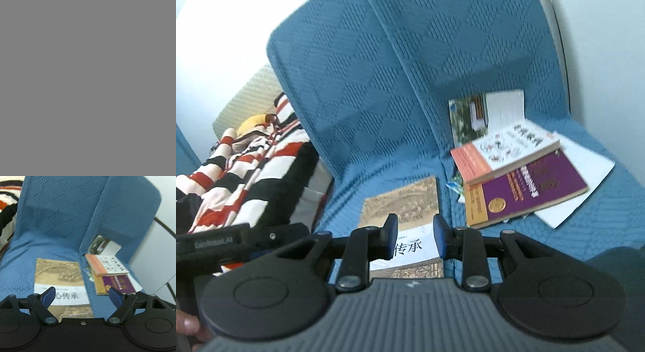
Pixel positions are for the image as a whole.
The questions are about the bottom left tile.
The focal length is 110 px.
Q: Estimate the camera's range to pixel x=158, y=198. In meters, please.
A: Its depth is about 0.450m.
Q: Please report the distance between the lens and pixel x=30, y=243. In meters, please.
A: The camera is 0.479m from pixel x=30, y=243.
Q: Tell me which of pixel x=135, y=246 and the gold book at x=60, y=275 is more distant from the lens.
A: I'd go with pixel x=135, y=246.
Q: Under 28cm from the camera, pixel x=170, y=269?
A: No.
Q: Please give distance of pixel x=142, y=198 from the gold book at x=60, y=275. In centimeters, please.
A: I'd say 55.1cm.
